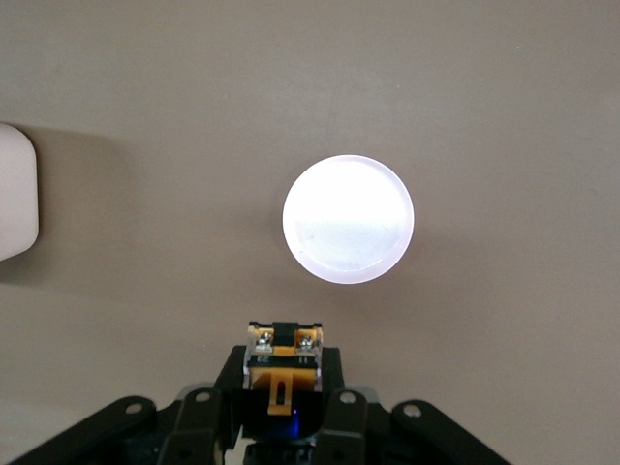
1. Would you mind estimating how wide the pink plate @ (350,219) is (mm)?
185 mm.
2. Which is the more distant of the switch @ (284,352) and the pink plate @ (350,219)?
The pink plate.
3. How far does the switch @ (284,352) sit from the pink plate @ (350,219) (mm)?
414 mm.
